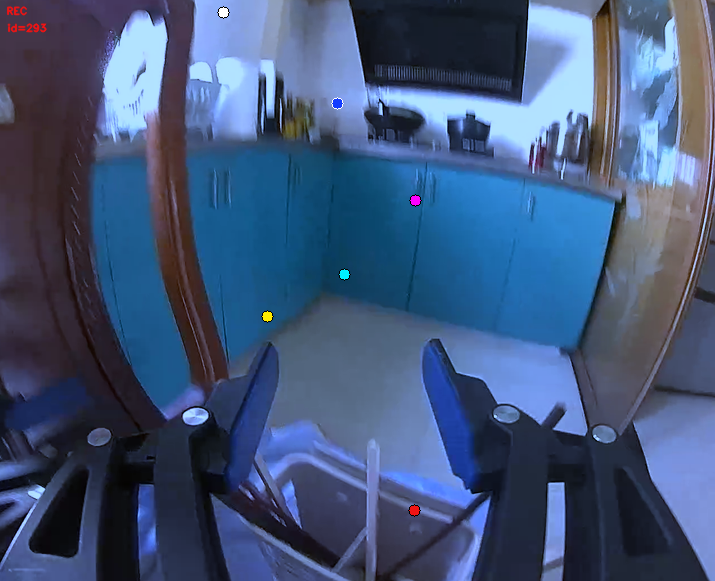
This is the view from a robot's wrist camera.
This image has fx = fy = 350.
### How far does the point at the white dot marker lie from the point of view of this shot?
1.11 m or so.

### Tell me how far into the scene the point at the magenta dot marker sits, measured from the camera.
Around 1.40 m.

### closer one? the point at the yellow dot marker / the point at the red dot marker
The point at the red dot marker sits closer.

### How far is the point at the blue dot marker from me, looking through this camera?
Its depth is about 1.81 m.

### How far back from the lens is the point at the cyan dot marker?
I'd estimate 1.64 m.

